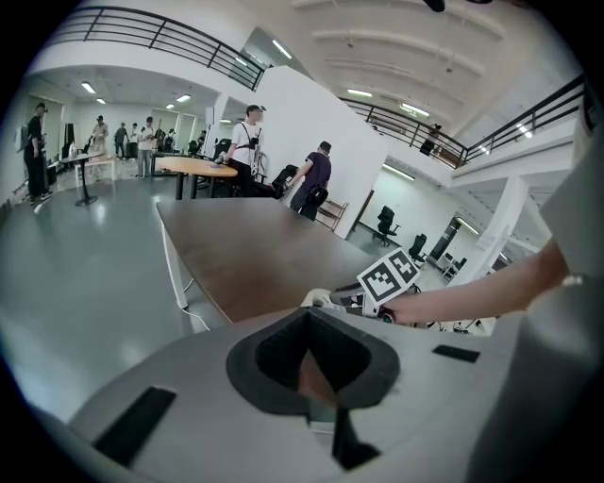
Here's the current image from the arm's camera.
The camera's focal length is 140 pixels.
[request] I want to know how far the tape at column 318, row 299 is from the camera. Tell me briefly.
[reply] Around 0.36 metres.
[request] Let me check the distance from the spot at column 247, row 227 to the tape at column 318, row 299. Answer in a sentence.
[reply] My estimate is 0.42 metres.
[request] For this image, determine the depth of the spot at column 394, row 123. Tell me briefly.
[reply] Depth: 3.19 metres.
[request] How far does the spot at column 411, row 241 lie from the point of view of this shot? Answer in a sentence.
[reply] I'd estimate 4.55 metres.
